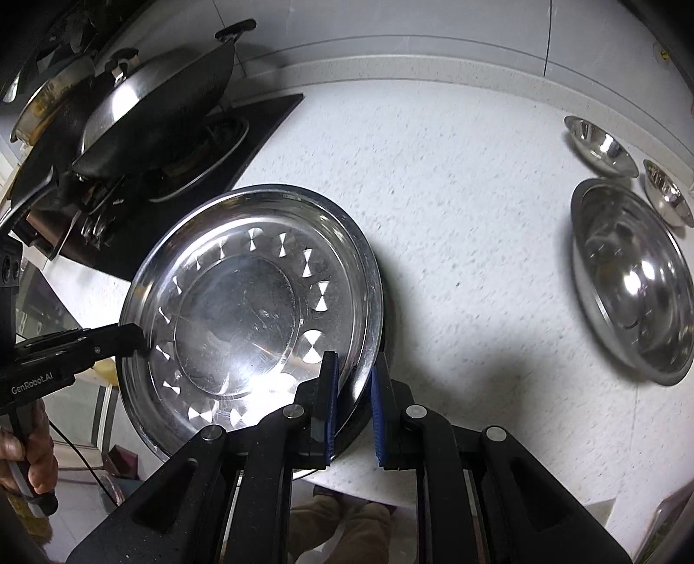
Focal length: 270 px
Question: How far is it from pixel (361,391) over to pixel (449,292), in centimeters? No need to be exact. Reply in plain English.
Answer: Measured in 3D, the distance from pixel (361,391) to pixel (449,292) is 11 centimeters.

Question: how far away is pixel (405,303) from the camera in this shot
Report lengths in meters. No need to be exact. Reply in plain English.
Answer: Along the camera's viewing axis, pixel (405,303) is 0.18 meters out.

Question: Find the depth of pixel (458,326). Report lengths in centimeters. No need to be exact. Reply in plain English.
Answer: The range from the camera to pixel (458,326) is 17 centimeters.

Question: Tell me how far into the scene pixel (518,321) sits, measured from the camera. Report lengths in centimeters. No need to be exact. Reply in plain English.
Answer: From where the picture was taken, pixel (518,321) is about 16 centimeters away.

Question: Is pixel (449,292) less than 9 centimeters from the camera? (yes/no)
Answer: No

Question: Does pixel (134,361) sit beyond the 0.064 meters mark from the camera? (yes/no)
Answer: Yes

